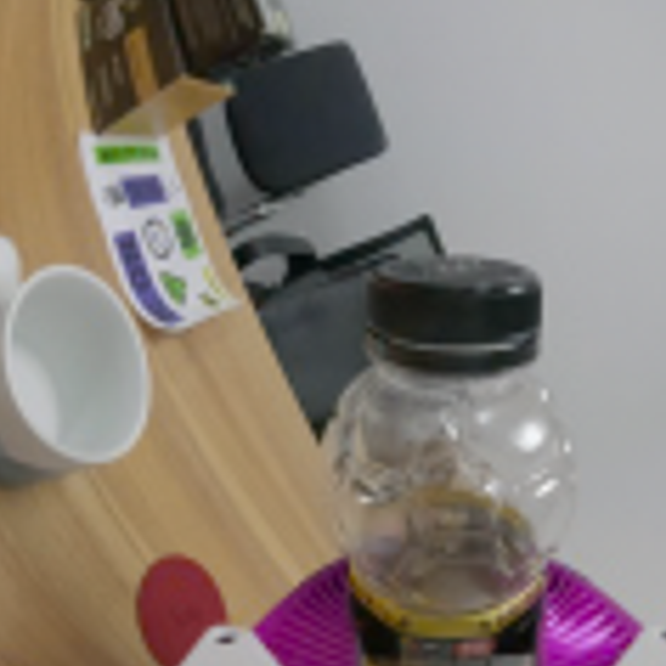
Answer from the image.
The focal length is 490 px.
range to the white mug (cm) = 24.1
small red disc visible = Y
